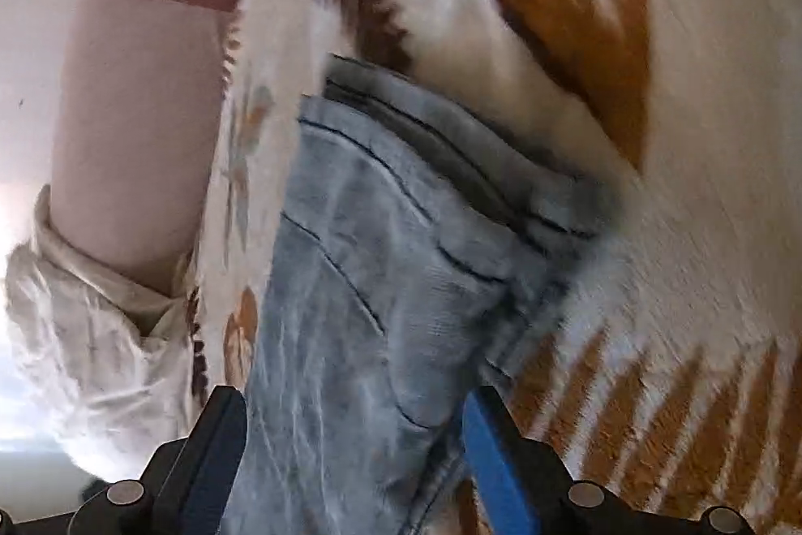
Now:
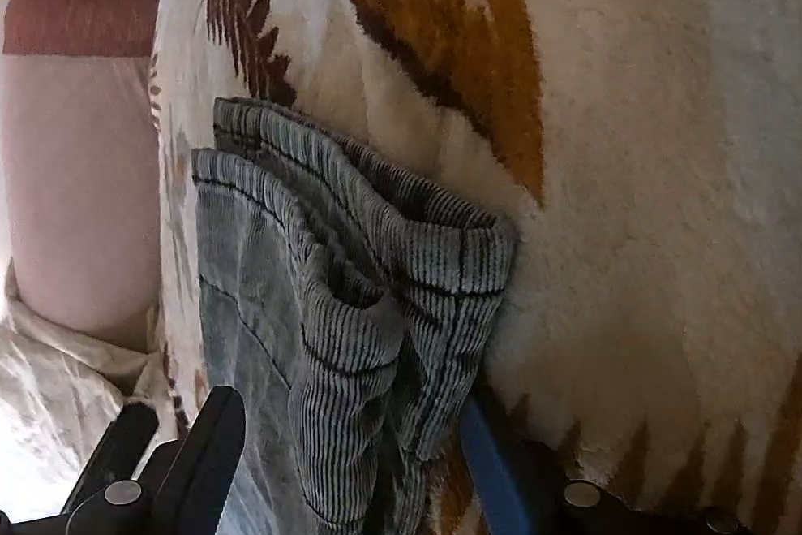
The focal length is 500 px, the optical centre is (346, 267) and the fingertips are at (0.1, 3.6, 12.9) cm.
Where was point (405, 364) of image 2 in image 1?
[508, 285]
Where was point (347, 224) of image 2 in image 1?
[464, 170]
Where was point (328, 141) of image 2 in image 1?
[449, 103]
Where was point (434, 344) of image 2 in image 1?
[539, 269]
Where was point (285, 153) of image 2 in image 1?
[398, 109]
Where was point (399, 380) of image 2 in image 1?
[505, 302]
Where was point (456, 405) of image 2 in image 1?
[546, 328]
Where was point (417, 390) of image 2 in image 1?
[512, 311]
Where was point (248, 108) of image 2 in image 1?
[361, 68]
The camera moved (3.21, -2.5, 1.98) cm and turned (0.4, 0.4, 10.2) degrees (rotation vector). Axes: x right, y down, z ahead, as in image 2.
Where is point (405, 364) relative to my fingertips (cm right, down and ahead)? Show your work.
Same point in image 1: (508, 285)
Lens distortion: small
Without the rotation = (508, 285) rotated by (-0.4, -0.4, -10.2) degrees = (505, 260)
Disparity in y = 260 - 364 = -104 px
Pixels from centre = 260 - 267 = -7 px
Depth = (focal length * move down - pixels from centre * move ahead) / disparity = (500 * (-2.5) - (-7) * 1.98) / (-104) = (-1250 - (-13.86)) / (-104) = -1236.14 / (-104) = 11.9 cm
Right of the camera = (x - centre x) * depth / focal length = (405 - 346) * 11.9 / 500 = 1.4 cm
Down from the camera = (y - centre y) * depth / focal length = (364 - 267) * 11.9 / 500 = 2.3 cm
Offset = (right, down, depth) - fingertips = (1.4, 2.3, 11.9) - (0.1, 3.6, 12.9) = (1.3, -1.3, -1.0) cm
Between the fingers? maybe
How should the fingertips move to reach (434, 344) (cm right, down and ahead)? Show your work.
Same point in image 1: (539, 269)
Lens distortion: small
Without the rotation = (539, 269) rotated by (-0.4, -0.4, -10.2) degrees = (533, 239)
Disparity in y = 239 - 344 = -105 px
Pixels from centre = 239 - 267 = -28 px
Depth = (focal length * move down - pixels from centre * move ahead) / disparity = (500 * (-2.5) - (-28) * 1.98) / (-105) = (-1250 - (-55.44)) / (-105) = -1194.56 / (-105) = 11.4 cm
Right of the camera = (x - centre x) * depth / focal length = (434 - 346) * 11.4 / 500 = 2.0 cm
Down from the camera = (y - centre y) * depth / focal length = (344 - 267) * 11.4 / 500 = 1.8 cm
Offset = (right, down, depth) - fingertips = (2.0, 1.8, 11.4) - (0.1, 3.6, 12.9) = (1.9, -1.8, -1.5) cm
Between the fingers? no
